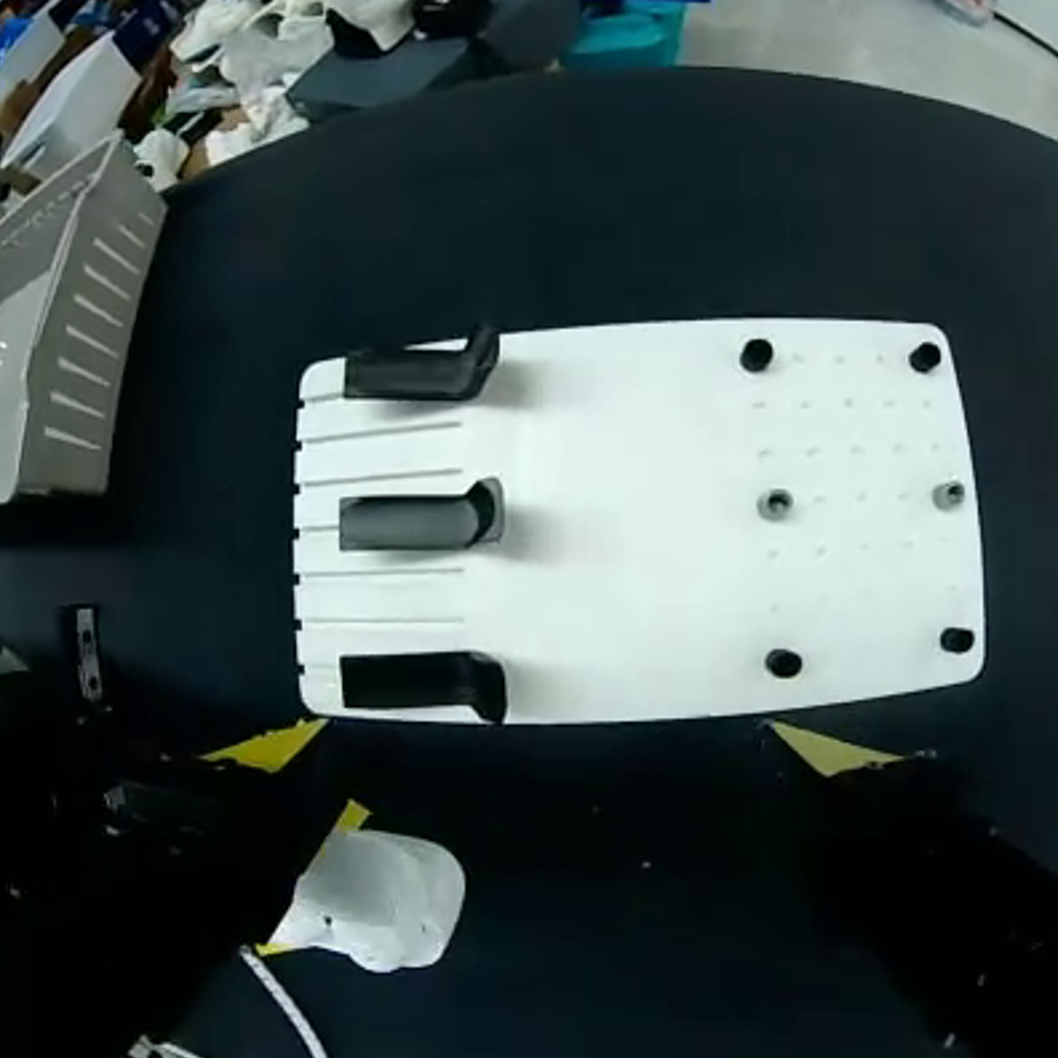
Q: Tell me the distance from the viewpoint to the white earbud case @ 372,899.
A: 9.5 centimeters
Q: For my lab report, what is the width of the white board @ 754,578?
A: 15.8 centimeters
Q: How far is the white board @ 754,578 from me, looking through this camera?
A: 20.4 centimeters
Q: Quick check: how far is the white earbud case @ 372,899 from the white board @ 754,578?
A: 16.9 centimeters
